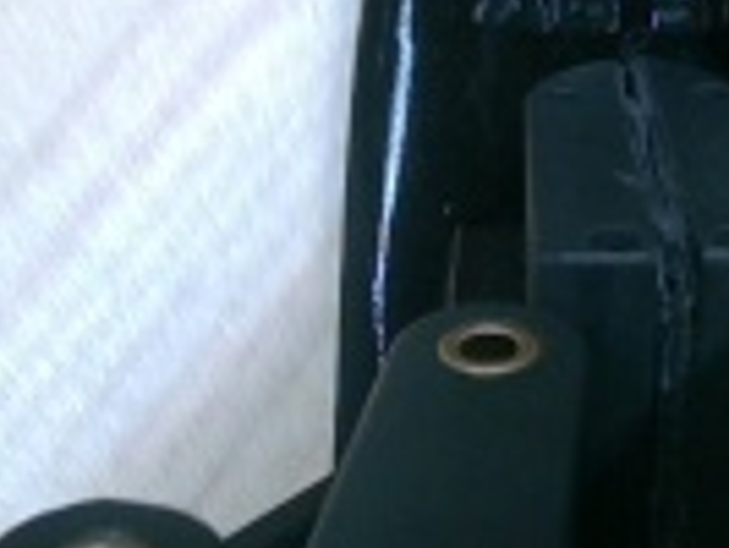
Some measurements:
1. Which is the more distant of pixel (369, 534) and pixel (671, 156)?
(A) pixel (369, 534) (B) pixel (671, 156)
(B) pixel (671, 156)
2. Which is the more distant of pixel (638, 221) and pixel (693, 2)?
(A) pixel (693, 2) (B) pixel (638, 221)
(A) pixel (693, 2)
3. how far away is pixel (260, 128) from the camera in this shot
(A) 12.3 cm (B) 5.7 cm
(A) 12.3 cm
